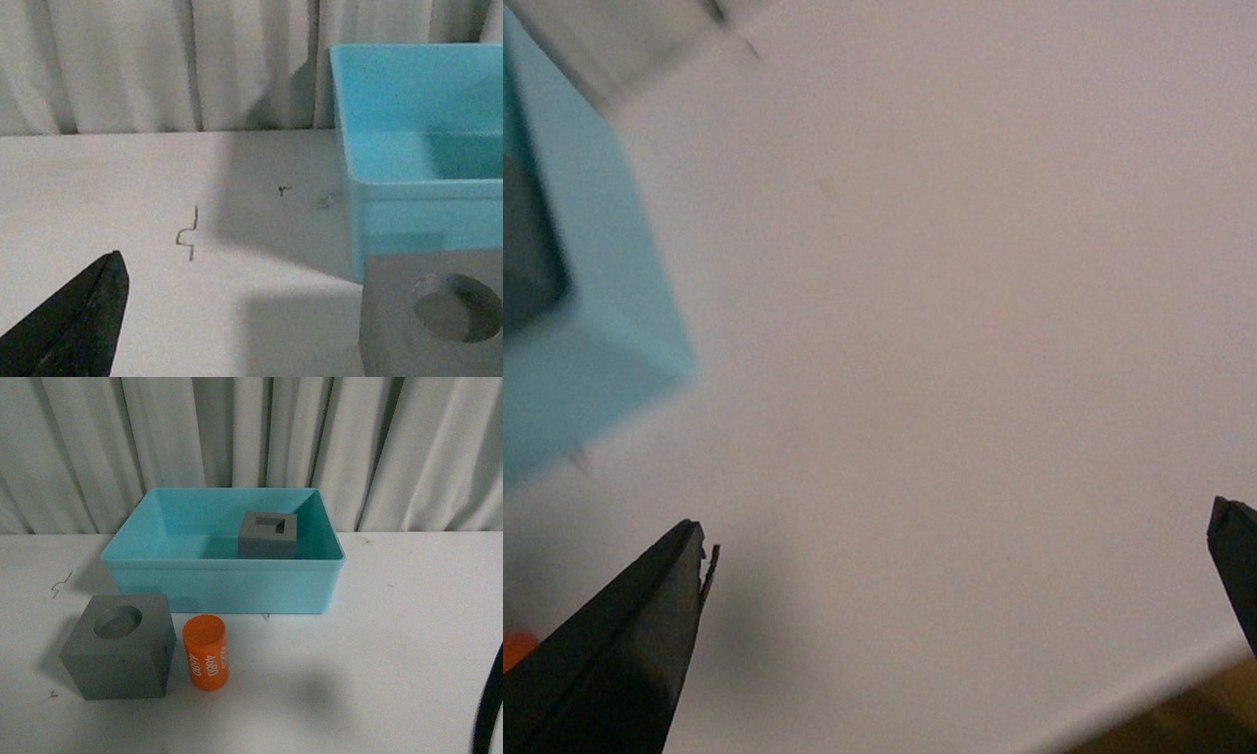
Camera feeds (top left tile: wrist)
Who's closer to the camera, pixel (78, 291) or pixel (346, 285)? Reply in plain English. When pixel (78, 291) and pixel (346, 285) are compared by distance to the camera, the closer is pixel (78, 291).
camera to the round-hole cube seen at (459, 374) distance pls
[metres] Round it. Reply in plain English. The camera depth at the round-hole cube seen at (459, 374) is 0.29 meters.
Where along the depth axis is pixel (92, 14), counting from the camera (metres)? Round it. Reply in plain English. Relative to the camera, pixel (92, 14) sits at a depth of 0.56 meters.
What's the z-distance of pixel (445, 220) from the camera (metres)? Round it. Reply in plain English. The distance between the camera and pixel (445, 220) comes out to 0.40 meters.
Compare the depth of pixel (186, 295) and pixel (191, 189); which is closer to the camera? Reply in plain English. Between pixel (186, 295) and pixel (191, 189), the lens is nearest to pixel (186, 295).
